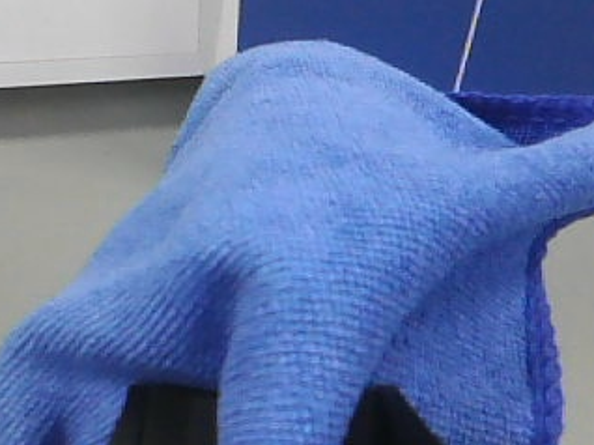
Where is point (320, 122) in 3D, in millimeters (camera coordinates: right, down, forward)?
(3, -14, 128)

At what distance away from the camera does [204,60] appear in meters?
1.843

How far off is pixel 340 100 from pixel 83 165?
1642mm

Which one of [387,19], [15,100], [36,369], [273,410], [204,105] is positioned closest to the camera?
[273,410]

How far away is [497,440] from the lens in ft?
0.432

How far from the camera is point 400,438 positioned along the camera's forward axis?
0.315 feet

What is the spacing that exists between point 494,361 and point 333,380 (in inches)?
1.70

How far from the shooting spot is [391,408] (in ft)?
0.335

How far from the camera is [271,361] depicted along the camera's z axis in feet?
0.313

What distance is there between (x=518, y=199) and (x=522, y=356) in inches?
1.13

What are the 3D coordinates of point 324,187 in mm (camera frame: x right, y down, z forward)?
(3, -4, 113)

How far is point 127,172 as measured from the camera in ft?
5.630

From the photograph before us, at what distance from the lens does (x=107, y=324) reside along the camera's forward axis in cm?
10.8

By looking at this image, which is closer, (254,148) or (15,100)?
(254,148)

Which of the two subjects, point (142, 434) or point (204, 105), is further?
point (204, 105)

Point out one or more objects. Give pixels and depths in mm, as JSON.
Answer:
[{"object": "bright royal-blue woven fabric cloth", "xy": [357, 240], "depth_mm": 105}]

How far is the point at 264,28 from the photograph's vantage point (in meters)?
1.445
